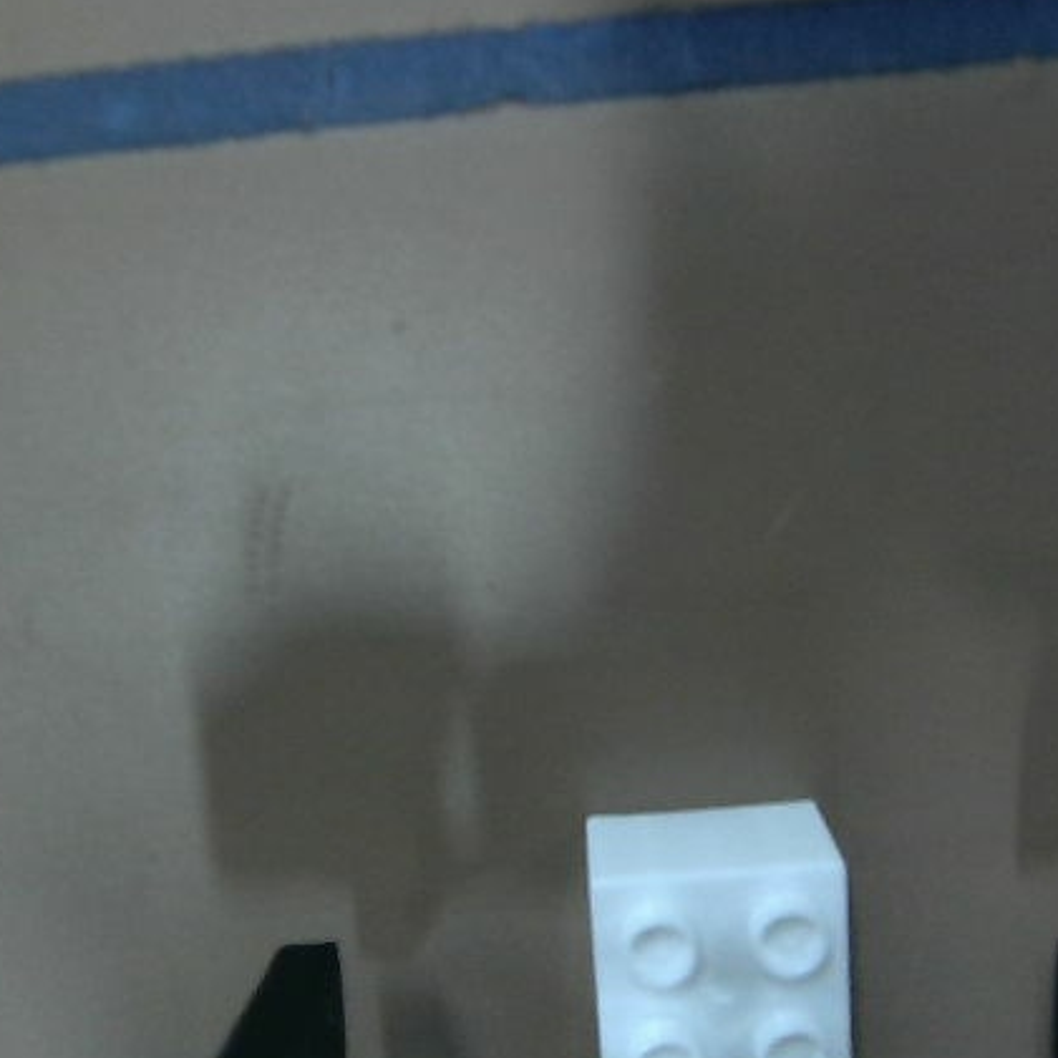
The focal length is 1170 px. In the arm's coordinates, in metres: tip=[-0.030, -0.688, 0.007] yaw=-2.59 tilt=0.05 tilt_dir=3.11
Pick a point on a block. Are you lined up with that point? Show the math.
Block: at (714, 933)
Spot straight below the gripper: (704, 955)
Error right in the picture ≈ 0.001 m
Error up in the picture ≈ 0.007 m
Picture right, in the arm's axes = (cos(yaw), sin(yaw)) = (cos(-2.59), sin(-2.59)) = (-0.852, -0.524)
Picture up, in the arm's axes = (-sin(yaw), cos(yaw)) = (0.524, -0.852)
Move = error right × picture right + error up × picture up = 0.001 × (-0.852, -0.524) + 0.007 × (0.524, -0.852) = (0.003, -0.006) m
Goal = tip + move = (-0.030, -0.688) + (0.003, -0.006) = (-0.027, -0.694) m
Length of the move = √(0.003² + (-0.006)²) = 0.007 m
Lined up (within 0.02 m)? 0.007 < 0.02, so yes
